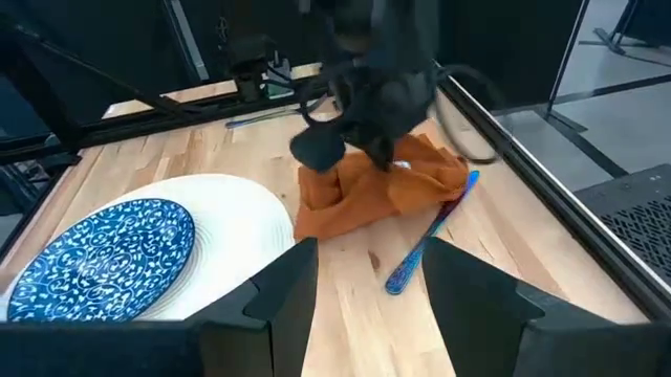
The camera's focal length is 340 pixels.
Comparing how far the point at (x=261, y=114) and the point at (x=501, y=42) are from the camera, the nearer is the point at (x=261, y=114).
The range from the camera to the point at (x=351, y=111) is thirty-five centimetres.
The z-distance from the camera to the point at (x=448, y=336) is nine centimetres.
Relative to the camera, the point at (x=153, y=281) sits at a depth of forty centimetres.
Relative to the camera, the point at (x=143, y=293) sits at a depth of thirty-eight centimetres.
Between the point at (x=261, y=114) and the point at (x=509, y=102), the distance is one hundred fifty-seven centimetres.
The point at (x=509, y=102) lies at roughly one hundred seventy-nine centimetres from the camera.
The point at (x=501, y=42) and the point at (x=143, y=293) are one hundred seventy-three centimetres apart.
